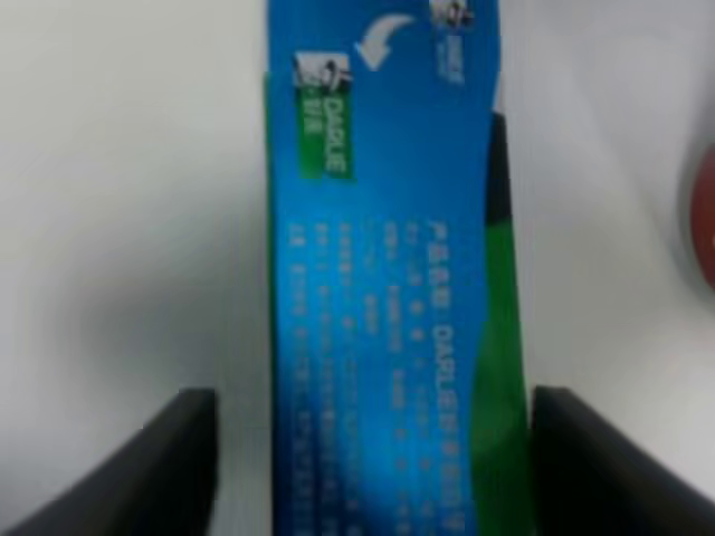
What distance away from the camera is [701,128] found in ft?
0.541

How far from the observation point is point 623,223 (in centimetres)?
16.2

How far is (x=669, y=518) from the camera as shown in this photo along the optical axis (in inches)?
3.10

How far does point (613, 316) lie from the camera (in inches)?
6.30

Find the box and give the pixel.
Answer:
(380, 280)

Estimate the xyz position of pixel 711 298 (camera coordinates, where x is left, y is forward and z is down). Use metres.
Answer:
(-0.085, 0.163, 0.006)

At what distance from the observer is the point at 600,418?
104 millimetres

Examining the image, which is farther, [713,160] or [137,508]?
[713,160]

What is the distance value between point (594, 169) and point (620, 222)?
14mm

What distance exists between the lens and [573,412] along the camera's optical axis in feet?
0.344

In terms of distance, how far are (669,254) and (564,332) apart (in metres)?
0.032

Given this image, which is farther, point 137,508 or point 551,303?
point 551,303

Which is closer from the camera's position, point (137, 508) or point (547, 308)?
point (137, 508)

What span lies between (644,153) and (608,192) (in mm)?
13

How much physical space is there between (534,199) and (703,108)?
0.048m

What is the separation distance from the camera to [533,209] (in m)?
0.159

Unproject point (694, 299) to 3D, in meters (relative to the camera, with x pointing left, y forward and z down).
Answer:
(-0.081, 0.163, 0.006)

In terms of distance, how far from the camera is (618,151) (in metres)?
0.162
